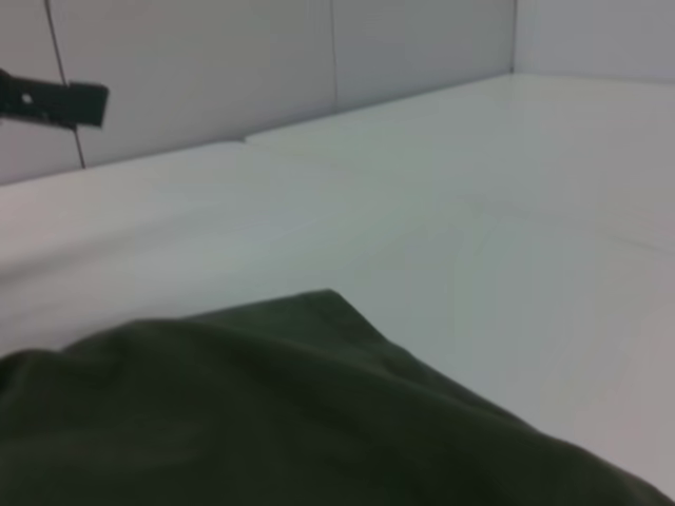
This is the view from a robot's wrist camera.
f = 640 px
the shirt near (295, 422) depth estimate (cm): 27.9
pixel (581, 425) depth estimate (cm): 27.1
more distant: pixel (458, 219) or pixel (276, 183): pixel (276, 183)
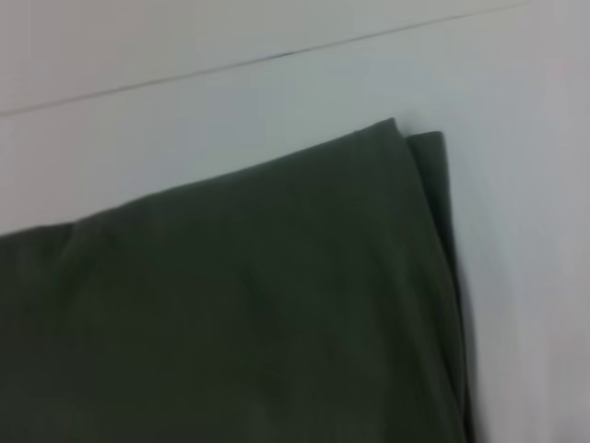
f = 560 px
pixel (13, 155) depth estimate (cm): 47.8
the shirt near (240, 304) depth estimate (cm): 32.2
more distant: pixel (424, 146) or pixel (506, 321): pixel (424, 146)
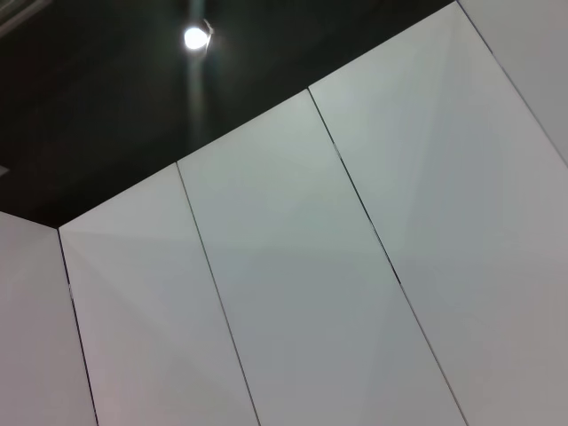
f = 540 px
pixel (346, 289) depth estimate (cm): 76.6
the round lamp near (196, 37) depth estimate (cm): 86.1
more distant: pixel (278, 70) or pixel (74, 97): pixel (278, 70)
